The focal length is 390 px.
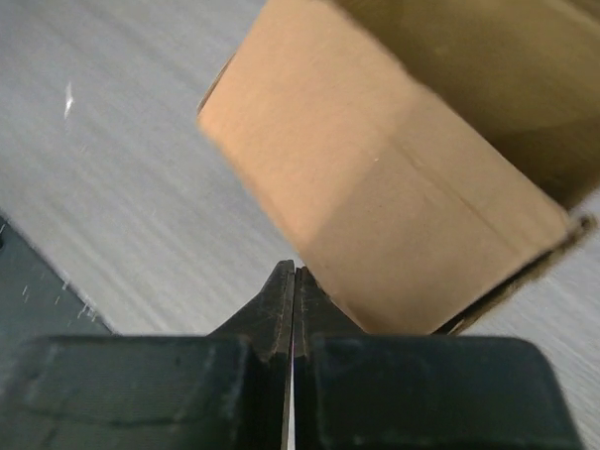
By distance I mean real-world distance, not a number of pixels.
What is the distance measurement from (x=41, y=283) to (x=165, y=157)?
134 millimetres

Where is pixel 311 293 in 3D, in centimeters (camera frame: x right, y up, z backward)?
(0.3, -2.0, -11.1)

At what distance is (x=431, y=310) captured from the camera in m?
0.099

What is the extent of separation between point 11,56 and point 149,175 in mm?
150

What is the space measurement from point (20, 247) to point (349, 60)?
0.288 m

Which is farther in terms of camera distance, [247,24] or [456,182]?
[247,24]

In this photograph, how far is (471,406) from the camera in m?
0.031

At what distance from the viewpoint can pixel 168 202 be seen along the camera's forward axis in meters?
0.252

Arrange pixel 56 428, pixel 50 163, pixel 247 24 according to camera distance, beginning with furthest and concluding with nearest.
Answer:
pixel 50 163 > pixel 247 24 > pixel 56 428

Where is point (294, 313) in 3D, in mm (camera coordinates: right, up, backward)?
(-1, -22, -97)

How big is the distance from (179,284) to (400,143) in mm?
191

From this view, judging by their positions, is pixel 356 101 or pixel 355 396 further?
pixel 356 101

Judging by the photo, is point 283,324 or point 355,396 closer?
point 355,396

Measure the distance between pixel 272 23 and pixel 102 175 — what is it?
19.5 centimetres

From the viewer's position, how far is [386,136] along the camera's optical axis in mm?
104

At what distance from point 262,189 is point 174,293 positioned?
0.156m

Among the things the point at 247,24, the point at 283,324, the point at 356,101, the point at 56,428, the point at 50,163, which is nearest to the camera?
the point at 56,428

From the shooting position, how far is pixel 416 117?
10.1 cm

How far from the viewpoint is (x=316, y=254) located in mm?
114

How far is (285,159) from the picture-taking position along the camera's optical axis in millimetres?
119

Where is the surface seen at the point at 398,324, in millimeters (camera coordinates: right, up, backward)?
(26, -27, -103)

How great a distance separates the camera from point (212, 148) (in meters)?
0.244

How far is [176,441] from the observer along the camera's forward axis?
2.9cm
